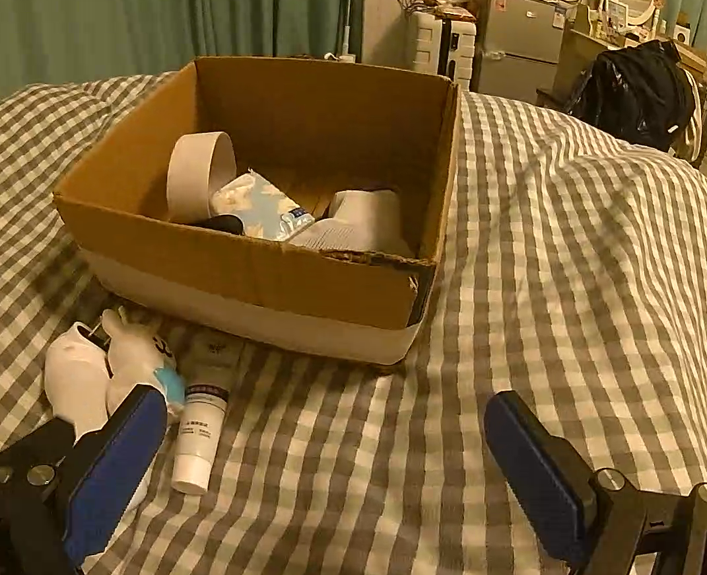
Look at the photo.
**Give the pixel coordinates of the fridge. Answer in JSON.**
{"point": [519, 38]}

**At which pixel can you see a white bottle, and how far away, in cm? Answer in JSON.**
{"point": [77, 388], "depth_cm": 17.5}

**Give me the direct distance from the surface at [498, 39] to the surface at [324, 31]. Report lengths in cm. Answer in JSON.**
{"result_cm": 92.7}

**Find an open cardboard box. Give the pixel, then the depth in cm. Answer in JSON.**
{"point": [262, 275], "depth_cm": 17.8}

